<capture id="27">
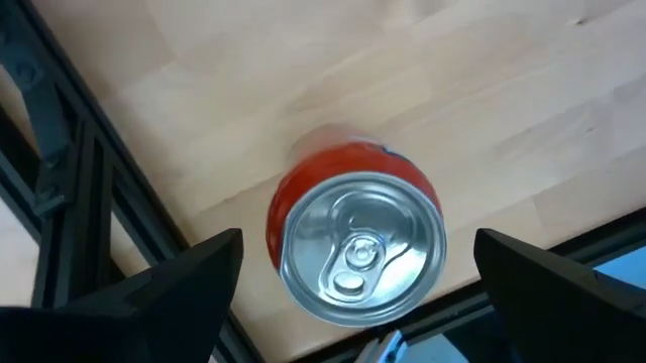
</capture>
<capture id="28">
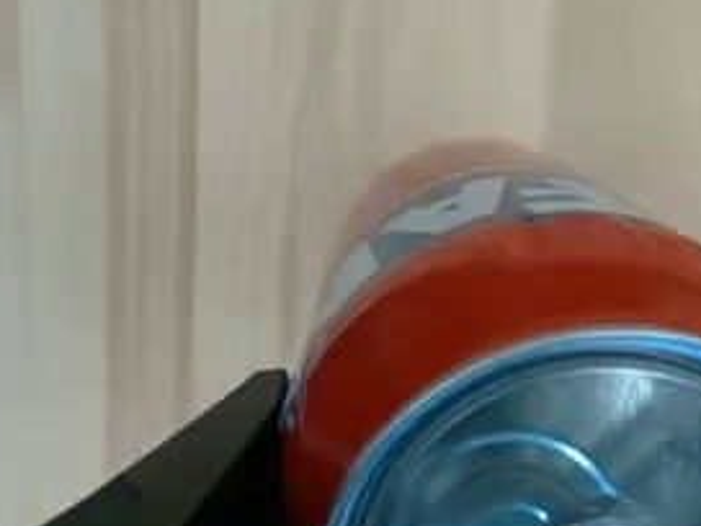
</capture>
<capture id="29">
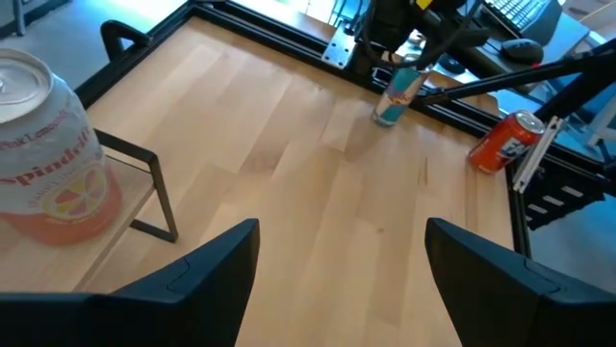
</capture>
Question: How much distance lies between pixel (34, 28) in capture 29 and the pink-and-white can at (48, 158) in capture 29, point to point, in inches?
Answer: 82.1

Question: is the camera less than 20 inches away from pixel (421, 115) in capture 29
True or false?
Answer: false

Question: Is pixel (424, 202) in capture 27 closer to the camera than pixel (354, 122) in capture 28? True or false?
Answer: true

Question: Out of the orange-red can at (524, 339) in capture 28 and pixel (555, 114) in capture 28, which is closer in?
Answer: orange-red can at (524, 339) in capture 28

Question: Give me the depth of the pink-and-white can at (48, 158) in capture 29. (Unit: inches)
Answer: 6.1

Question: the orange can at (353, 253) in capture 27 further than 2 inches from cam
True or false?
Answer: true

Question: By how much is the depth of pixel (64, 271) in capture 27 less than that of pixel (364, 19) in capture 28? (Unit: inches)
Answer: 3.3

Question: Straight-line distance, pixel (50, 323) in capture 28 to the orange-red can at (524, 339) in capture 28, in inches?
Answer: 7.6

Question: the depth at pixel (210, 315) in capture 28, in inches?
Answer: 9.3

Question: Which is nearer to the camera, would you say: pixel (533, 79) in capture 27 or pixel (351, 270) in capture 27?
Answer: pixel (351, 270) in capture 27

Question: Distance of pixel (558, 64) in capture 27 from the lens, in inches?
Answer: 8.3

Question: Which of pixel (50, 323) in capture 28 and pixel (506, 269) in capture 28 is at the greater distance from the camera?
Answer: pixel (50, 323) in capture 28

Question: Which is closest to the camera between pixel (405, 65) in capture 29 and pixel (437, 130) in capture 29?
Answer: pixel (405, 65) in capture 29

